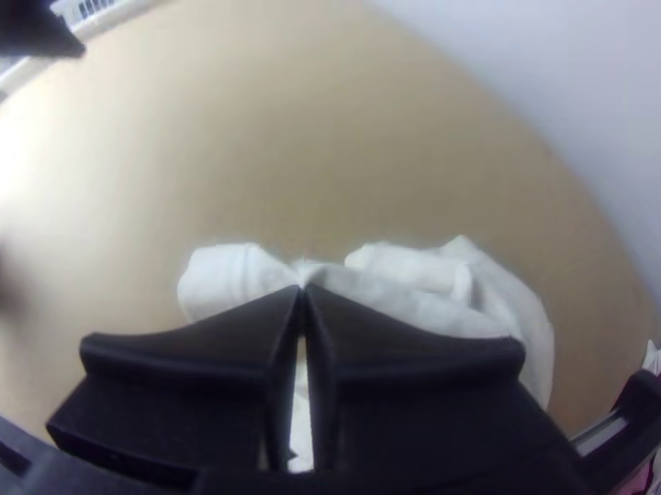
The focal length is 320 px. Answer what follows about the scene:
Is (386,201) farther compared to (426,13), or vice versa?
(426,13)

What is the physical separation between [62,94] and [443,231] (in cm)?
49.5

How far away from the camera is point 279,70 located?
12.87 inches

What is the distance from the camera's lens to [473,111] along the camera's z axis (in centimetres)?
36.3

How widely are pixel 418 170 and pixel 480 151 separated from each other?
10.3 cm

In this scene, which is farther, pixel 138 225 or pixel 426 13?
pixel 426 13

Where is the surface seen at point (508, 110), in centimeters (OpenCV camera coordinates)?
(27.1, -19.4, 38.4)

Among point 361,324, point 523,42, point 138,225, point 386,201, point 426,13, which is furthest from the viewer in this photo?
point 426,13

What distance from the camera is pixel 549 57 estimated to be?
34.0 centimetres

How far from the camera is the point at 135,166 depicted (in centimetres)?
25.5

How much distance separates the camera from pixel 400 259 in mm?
237

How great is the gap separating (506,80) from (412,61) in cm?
20.3

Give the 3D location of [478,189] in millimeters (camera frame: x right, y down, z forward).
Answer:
(165, -60, 317)

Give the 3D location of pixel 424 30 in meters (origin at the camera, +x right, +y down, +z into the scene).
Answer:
(0.189, -0.402, 0.474)

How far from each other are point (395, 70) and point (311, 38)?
0.404 feet

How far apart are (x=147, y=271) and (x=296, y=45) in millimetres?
330

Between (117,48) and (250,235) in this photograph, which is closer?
(250,235)

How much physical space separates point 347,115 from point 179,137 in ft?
0.585

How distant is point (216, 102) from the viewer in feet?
0.970

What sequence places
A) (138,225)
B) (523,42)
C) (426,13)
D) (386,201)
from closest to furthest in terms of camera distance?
(138,225) < (386,201) < (523,42) < (426,13)

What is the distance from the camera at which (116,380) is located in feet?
0.122

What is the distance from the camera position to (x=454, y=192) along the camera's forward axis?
30.9 centimetres

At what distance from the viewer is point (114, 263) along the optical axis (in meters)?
0.223
